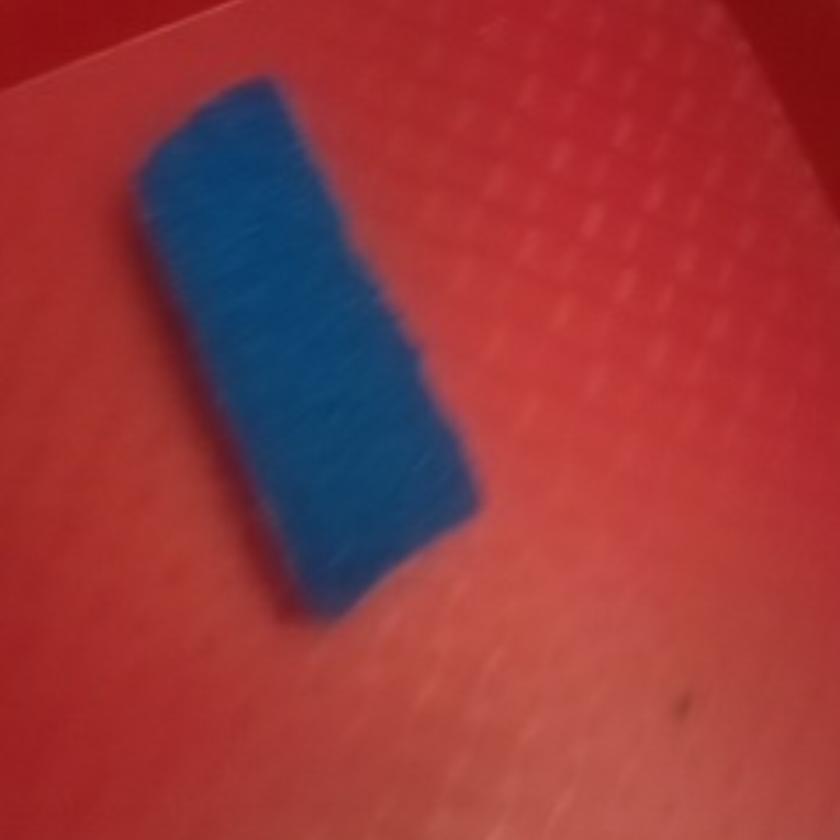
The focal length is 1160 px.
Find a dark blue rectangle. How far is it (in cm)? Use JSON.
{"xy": [309, 348], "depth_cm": 17.7}
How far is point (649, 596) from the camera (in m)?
0.182
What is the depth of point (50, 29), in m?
0.176
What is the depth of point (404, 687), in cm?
17.6
